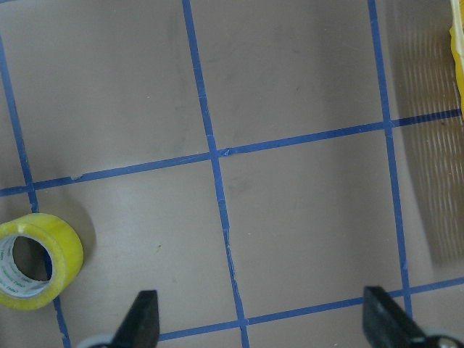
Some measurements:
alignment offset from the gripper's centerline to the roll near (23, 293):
left by 27.8 centimetres, down by 12.2 centimetres
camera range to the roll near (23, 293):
42.4 centimetres
